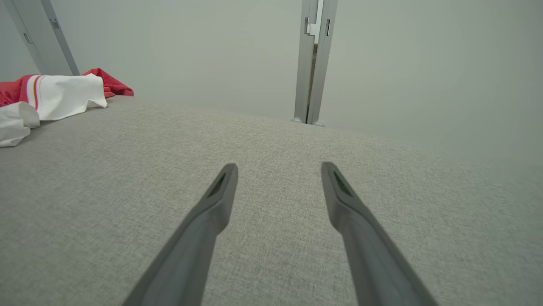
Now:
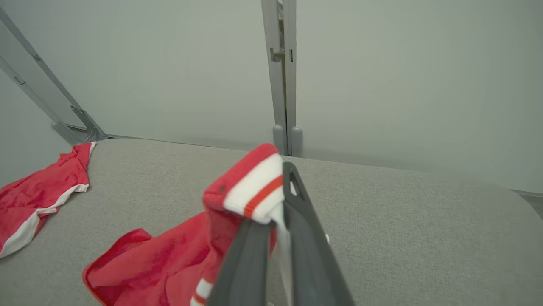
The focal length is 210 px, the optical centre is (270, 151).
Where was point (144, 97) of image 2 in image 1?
[153, 76]
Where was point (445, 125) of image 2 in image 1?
[500, 130]
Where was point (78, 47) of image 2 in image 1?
[99, 12]
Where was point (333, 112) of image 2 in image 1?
[365, 104]
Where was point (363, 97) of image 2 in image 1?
[404, 86]
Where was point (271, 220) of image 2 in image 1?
moved
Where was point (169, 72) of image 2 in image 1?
[188, 44]
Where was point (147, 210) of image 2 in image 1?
[113, 140]
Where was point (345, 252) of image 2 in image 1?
[437, 221]
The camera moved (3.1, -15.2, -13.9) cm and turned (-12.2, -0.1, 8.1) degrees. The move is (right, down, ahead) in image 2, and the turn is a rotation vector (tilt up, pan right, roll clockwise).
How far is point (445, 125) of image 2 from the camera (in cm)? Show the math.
Match in image 1: (500, 130)
Lens distortion: too large to triangulate
Estimated depth ≈ 58.1 cm
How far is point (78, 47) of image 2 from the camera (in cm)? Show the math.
Match in image 1: (99, 12)
Lens distortion: too large to triangulate
Estimated depth ≈ 72.2 cm
